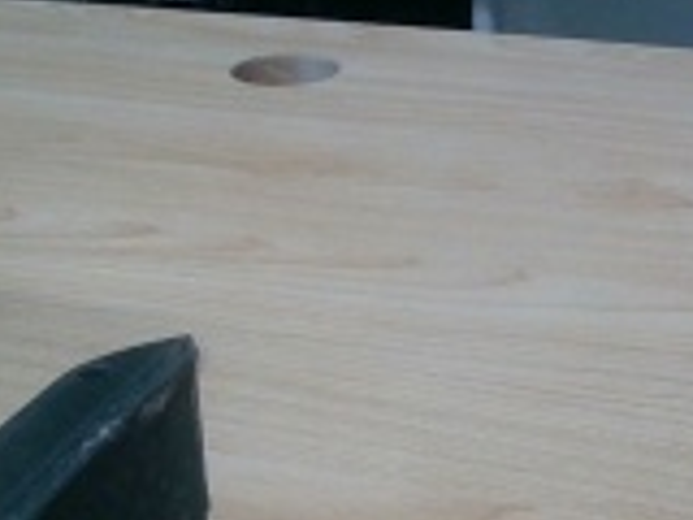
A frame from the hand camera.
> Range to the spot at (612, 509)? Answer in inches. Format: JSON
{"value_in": 7.3}
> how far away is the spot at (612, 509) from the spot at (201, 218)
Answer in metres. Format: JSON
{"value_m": 0.175}
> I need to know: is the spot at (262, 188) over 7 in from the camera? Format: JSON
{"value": true}
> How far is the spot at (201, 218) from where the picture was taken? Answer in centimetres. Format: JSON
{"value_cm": 31.5}
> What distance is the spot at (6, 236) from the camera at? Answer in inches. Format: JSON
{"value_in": 12.2}
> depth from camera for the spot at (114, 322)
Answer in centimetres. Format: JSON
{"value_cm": 26.2}
